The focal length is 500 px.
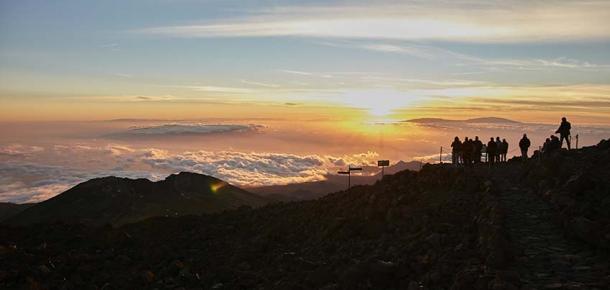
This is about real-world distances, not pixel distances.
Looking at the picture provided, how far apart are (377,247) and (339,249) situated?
2.00m

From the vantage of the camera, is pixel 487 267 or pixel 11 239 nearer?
pixel 487 267

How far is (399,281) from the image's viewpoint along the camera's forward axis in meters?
14.3

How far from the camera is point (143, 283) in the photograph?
20.6 meters

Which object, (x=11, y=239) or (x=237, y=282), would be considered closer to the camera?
(x=237, y=282)

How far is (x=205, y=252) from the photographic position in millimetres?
25109

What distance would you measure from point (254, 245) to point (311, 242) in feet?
9.96

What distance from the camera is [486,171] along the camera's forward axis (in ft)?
96.7

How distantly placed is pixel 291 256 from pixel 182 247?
7.83 metres

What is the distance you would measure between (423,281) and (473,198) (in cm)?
838

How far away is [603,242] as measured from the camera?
44.8 feet

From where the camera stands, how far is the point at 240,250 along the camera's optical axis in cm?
2402

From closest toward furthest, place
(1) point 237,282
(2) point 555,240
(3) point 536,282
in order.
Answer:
(3) point 536,282
(2) point 555,240
(1) point 237,282

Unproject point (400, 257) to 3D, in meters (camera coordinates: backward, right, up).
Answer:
(-16.02, 3.05, -3.59)

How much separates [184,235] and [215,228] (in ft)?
5.91

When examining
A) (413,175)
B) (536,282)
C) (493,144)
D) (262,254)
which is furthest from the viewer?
(493,144)

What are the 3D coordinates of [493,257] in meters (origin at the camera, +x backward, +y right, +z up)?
(-13.13, 4.93, -2.94)

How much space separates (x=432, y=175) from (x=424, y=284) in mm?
12931

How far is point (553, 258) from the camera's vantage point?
44.6ft

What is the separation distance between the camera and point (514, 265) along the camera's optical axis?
1310cm

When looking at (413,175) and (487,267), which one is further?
(413,175)

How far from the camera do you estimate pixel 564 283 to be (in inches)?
463

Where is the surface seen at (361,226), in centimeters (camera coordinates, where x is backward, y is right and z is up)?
(-2183, 246, -355)
